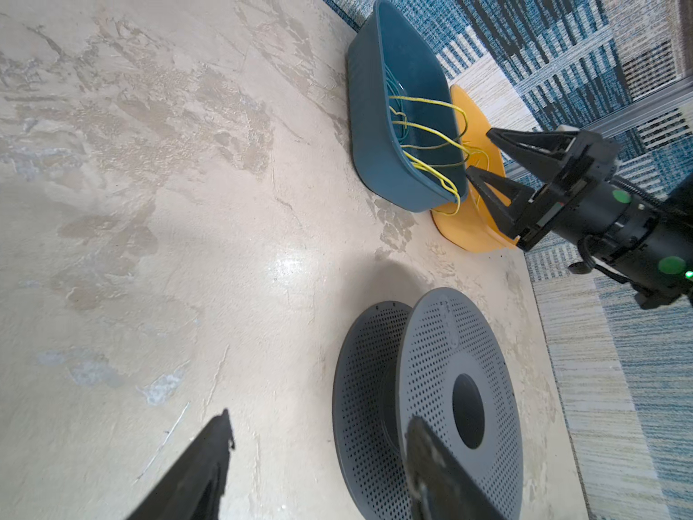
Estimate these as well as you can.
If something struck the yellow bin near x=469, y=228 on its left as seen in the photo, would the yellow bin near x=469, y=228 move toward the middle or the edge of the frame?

the edge

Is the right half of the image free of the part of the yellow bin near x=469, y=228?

no

